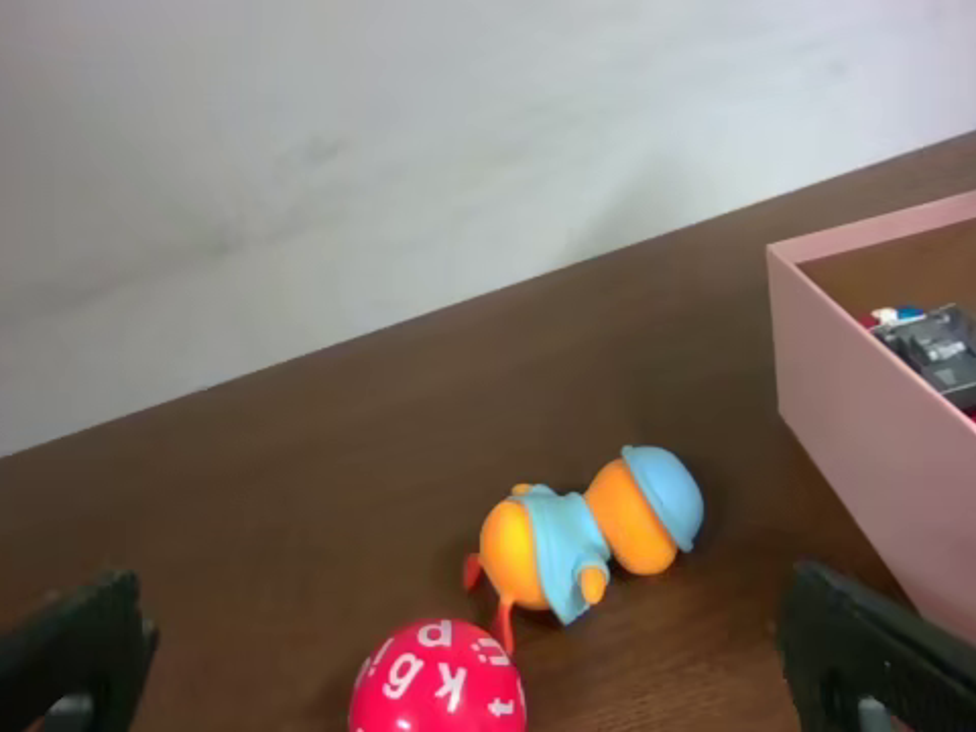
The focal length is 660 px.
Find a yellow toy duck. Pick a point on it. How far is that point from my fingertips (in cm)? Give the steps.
Where the fingertips would meet: pixel (464, 601), depth ≈ 9.5 cm
Yellow toy duck: pixel (552, 535), depth ≈ 28.5 cm
Forward = object depth - fingertip depth = 28.5 - 9.5 = 19.0 cm
Right of the fingertips ≈ 3.6 cm
Down from the fingertips ≈ 3.9 cm
Distance = sqrt(forward^2 + right^2 + down^2) = sqrt(19.0^2 + 3.6^2 + 3.9^2) = 19.7 cm
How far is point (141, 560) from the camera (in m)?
0.43
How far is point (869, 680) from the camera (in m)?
0.07
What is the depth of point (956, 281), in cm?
32.7
